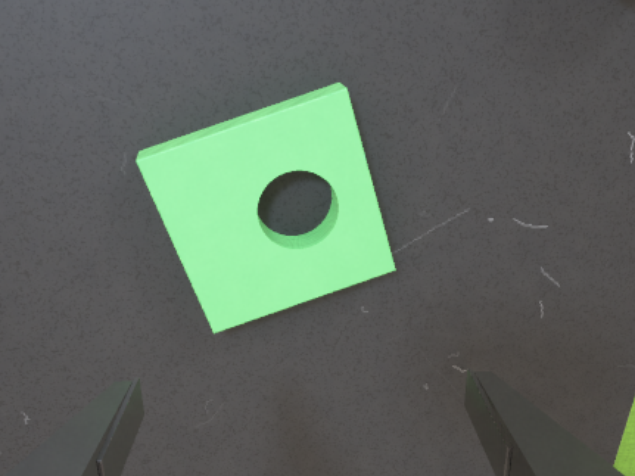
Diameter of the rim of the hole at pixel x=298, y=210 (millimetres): 29
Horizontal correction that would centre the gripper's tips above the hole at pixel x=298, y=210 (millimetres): 13
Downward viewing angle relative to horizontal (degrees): 67
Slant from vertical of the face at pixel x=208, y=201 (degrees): 90
